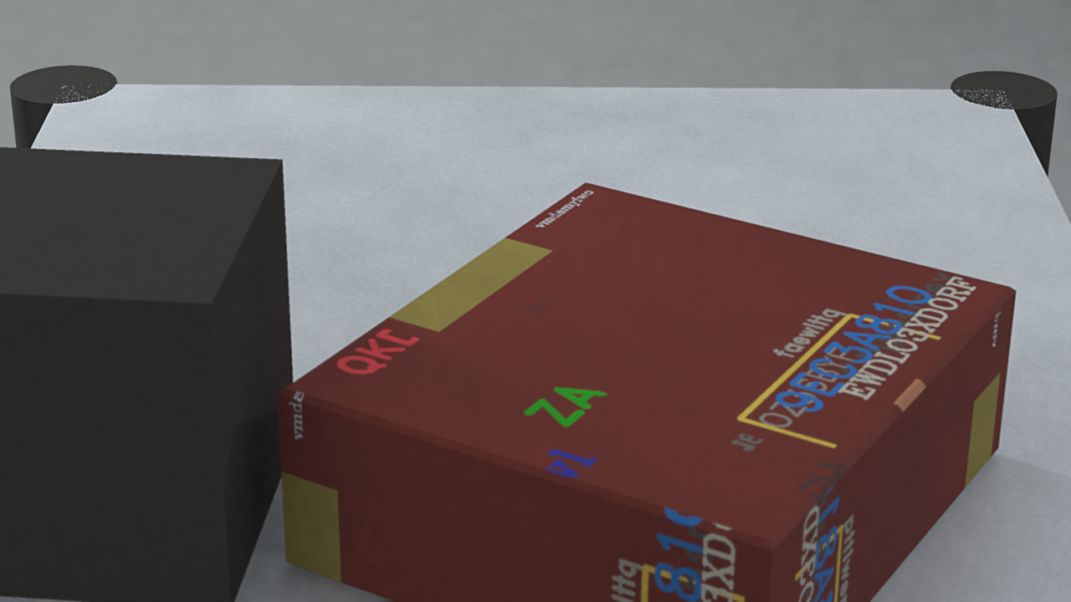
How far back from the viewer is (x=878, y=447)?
0.29 metres

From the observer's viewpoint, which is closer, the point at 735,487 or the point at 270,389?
the point at 735,487

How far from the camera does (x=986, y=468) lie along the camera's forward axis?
0.34m

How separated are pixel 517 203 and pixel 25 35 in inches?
128.81

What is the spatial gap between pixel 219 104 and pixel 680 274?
16.1 cm

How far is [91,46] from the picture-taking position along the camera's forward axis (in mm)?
3525

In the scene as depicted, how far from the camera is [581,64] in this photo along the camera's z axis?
346.7 centimetres

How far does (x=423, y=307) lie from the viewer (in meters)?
0.32

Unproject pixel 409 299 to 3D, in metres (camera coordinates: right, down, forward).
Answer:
(-0.021, 0.000, 0.383)

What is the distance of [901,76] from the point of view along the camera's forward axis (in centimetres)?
343.1

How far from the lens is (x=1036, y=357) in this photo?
1.201ft

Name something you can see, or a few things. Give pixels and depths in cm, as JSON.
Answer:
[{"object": "box", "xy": [647, 417], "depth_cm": 29.2}]

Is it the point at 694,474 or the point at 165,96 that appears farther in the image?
the point at 165,96

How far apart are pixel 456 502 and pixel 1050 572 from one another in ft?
0.28

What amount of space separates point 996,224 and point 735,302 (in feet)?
0.35

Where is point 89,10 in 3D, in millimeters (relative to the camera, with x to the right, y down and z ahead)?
(-718, -469, 3673)

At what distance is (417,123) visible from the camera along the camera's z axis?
45.3cm

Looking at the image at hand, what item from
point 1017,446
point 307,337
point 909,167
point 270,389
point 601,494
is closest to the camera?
point 601,494
